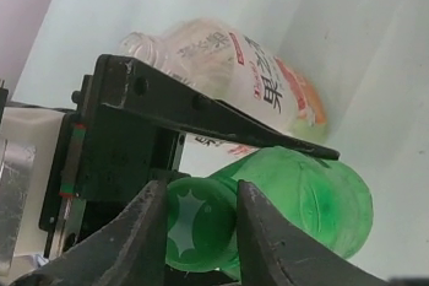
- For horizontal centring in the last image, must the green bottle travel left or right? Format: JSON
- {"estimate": "left"}
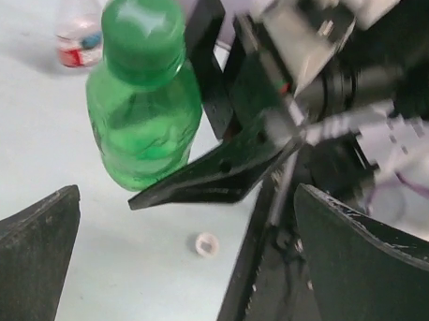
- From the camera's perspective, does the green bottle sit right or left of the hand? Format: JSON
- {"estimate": "left"}
